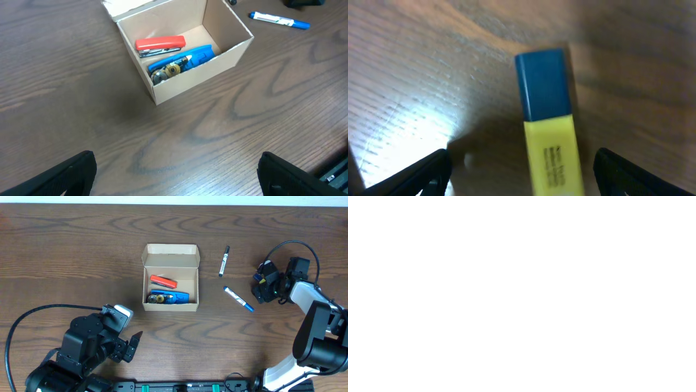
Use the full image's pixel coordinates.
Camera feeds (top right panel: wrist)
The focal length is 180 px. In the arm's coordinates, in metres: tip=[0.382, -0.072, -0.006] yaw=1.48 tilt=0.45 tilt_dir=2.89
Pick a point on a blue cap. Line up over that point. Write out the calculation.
Blue cap: pixel (545, 86)
Spot straight below the gripper: (518, 157)
Offset right in the image: about 0.011 m
Offset up in the image: about 0.040 m
Image right, in the arm's axes = (cos(yaw), sin(yaw)) = (cos(1.48), sin(1.48)) = (0.091, 0.996)
Image up, in the arm's axes = (-sin(yaw), cos(yaw)) = (-0.996, 0.091)
Move = offset right * image right + offset up * image up = 0.011 * (0.091, 0.996) + 0.040 * (-0.996, 0.091) = (-0.039, 0.015) m
New position = tip + move = (0.382, -0.072) + (-0.039, 0.015) = (0.343, -0.057) m
Length of the move = sqrt((-0.039)^2 + 0.015^2) = 0.042 m
Lined up before the move (within 0.02 m)? 0.042 >= 0.02, so no
